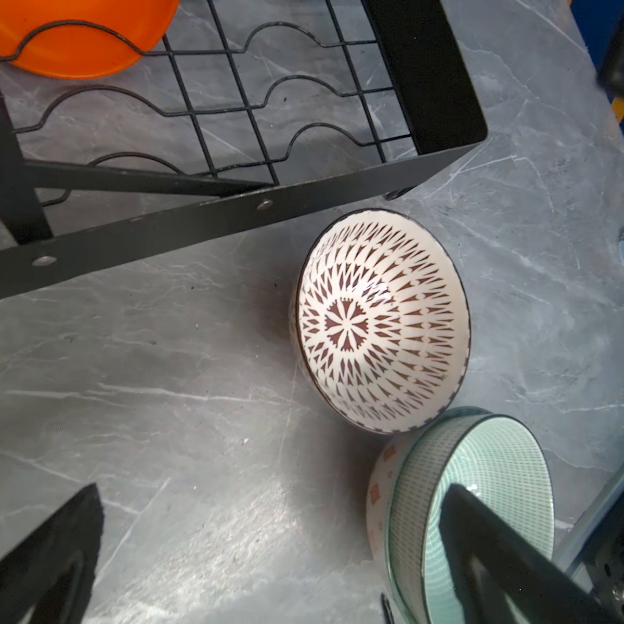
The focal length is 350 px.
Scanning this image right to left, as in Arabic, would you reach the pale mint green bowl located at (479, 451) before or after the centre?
before
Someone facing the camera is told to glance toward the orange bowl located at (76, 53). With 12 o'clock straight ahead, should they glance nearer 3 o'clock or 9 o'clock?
3 o'clock
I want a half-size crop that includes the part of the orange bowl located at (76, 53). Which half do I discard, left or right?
right
